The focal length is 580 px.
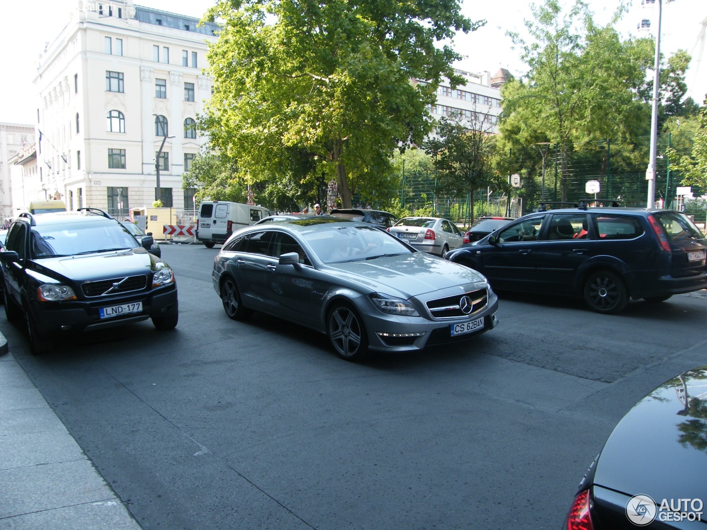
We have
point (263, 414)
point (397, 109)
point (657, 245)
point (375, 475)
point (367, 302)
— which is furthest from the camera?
point (397, 109)

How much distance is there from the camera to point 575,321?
8602 mm

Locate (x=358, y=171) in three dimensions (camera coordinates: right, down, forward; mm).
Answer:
(233, -4155, 25656)

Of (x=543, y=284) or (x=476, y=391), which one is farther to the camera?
(x=543, y=284)

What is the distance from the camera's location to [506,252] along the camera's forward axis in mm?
10531

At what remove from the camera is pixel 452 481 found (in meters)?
3.66

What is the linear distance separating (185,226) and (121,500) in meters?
30.2

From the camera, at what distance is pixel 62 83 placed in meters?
63.6

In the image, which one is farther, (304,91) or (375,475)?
(304,91)

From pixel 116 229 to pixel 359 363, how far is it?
450 centimetres

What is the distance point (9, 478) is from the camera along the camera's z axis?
3807 millimetres

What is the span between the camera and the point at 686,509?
175 cm

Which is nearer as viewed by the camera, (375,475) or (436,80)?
(375,475)

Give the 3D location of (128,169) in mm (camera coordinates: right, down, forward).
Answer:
(-23058, -9785, 59375)

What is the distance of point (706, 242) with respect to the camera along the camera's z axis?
9.27 m

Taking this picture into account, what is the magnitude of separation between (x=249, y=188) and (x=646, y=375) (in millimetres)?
31221

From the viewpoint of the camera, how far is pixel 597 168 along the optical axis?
25.8 m

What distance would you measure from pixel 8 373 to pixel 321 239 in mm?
3927

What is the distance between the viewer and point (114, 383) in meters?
5.93

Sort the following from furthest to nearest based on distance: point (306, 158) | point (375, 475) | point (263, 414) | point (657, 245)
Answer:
point (306, 158), point (657, 245), point (263, 414), point (375, 475)

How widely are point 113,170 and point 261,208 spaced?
122 feet

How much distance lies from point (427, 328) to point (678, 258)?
192 inches

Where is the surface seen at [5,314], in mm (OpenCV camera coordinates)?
(-5887, 837, 9789)
